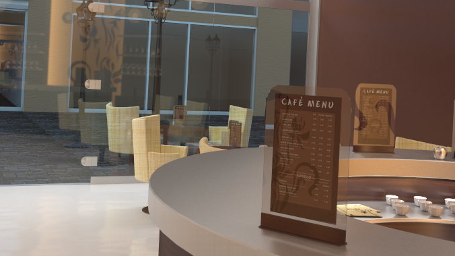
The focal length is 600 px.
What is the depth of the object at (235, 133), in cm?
659.3
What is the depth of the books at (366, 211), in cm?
321.5
